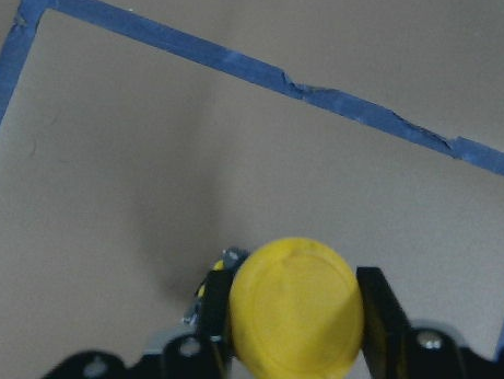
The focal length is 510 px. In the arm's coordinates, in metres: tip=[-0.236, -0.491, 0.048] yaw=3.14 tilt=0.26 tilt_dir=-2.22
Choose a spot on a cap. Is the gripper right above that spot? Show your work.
Cap: pixel (295, 320)
Going straight down, the gripper lands at: (293, 301)
Offset right in the picture ≈ -0.005 m
Offset up in the picture ≈ 0.001 m
Picture right, in the arm's axes = (cos(yaw), sin(yaw)) = (cos(3.14), sin(3.14)) = (-1.000, 0.002)
Picture up, in the arm's axes = (-sin(yaw), cos(yaw)) = (-0.002, -1.000)
Move = offset right · picture right + offset up · picture up = -0.005 · (-1.000, 0.002) + 0.001 · (-0.002, -1.000) = (0.005, -0.001) m
Goal = tip + move = (-0.236, -0.491) + (0.005, -0.001) = (-0.231, -0.492) m
Length of the move = √(0.005² + (-0.001)²) = 0.005 m
Lined up (within 0.02 m)? 0.005 < 0.02, so yes
